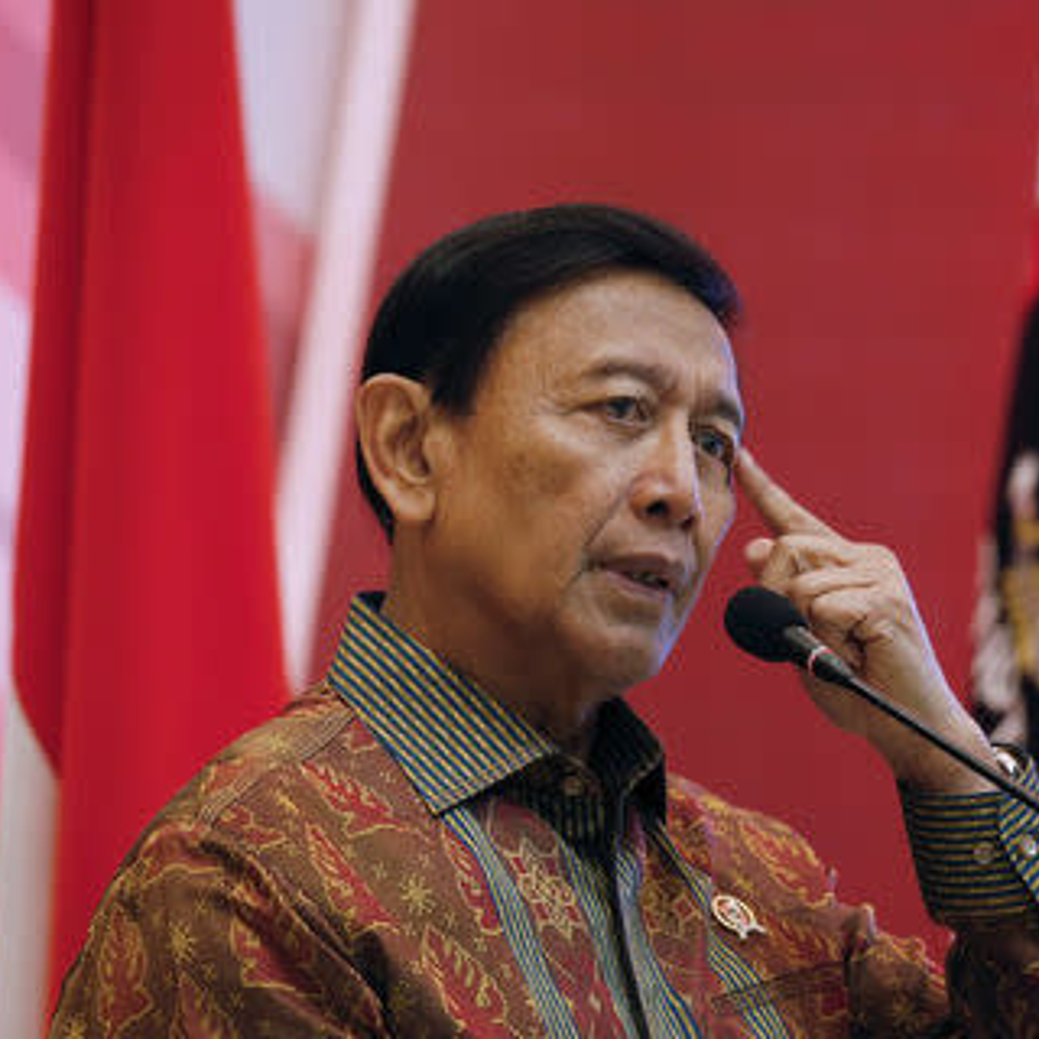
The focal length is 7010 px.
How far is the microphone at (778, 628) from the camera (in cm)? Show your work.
Opposite edges: (742, 587), (837, 682)
Actual size across the line of sight ≈ 6.1 cm
Size in the image = sqrt((837 - 742)^2 + (682 - 587)^2) = 134 px
Depth = focal length * actual size / size in the image = 7010 * 6.1 / 134 = 319.1 cm
